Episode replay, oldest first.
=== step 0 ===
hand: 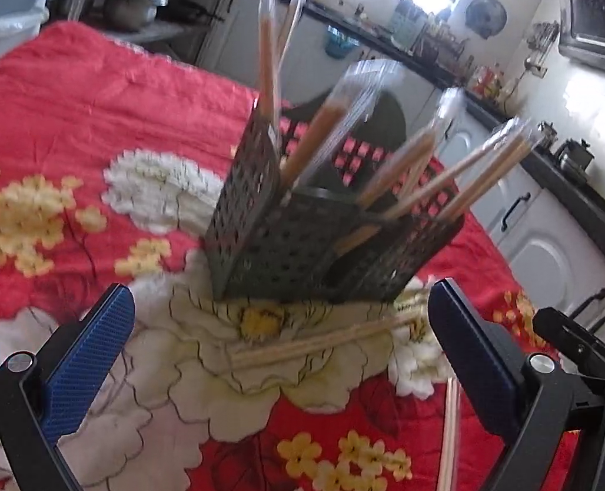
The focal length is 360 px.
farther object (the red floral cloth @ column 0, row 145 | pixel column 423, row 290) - pixel column 423, row 290
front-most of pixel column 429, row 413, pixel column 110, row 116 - pixel column 429, row 413
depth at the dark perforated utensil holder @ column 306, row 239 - 0.230 m
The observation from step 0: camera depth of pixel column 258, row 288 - 0.251 m
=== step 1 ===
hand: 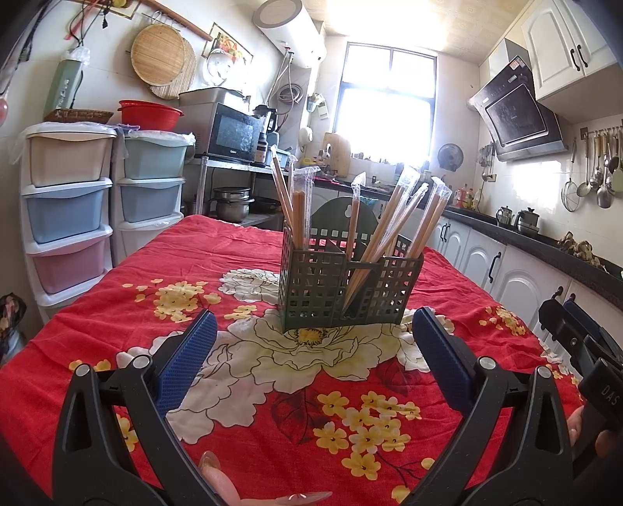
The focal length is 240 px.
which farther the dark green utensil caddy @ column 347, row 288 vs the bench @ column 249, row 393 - the dark green utensil caddy
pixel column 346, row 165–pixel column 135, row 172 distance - 2.117 m
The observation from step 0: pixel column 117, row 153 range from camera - 0.296 m
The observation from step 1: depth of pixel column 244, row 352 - 0.223 m
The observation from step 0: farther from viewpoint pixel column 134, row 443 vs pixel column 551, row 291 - pixel column 551, row 291
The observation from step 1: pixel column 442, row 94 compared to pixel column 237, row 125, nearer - pixel column 237, row 125
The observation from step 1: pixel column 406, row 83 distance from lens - 2.164 m
